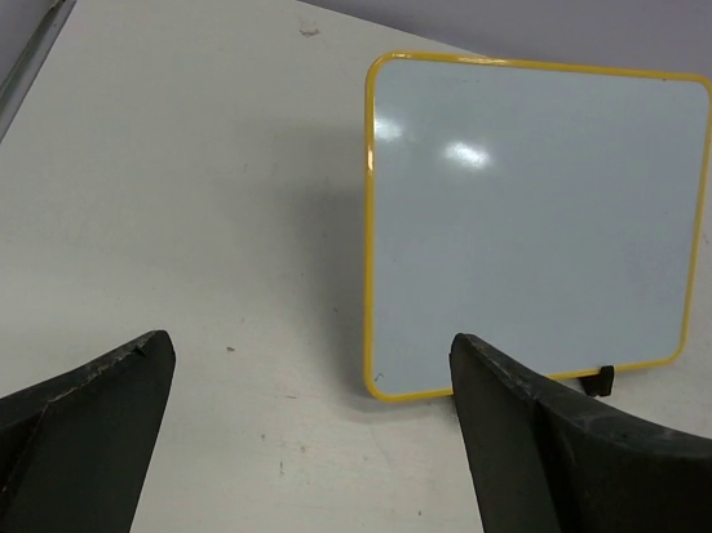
Is distance camera to point [29, 183] smaller than 7.8 in? (yes/no) No.
For the log: distance between point [605, 4] and point [531, 297] (inches)? Tell me briefly. roughly 18.0 in
Tell me the distance from the camera to point [429, 129]. (in inches) Tell me briefly. Depth: 15.9 in.
Camera distance of point [605, 4] (inches)? Answer in a sentence. I'd estimate 26.7 in.
Which one is farther, camera-wise: point [186, 341] or point [49, 476]? Answer in a sentence. Point [186, 341] is the farther one.
How far from the camera would you say point [531, 297] is (inches)? Tell me briefly. Roughly 18.0 in from the viewpoint.
How far is point [450, 93] from where the picture was taken (inches)? Tell me briefly. Maybe 16.0 in.
dist point [429, 129] to point [49, 476] (inches)? Tell me briefly. Close to 14.6 in.
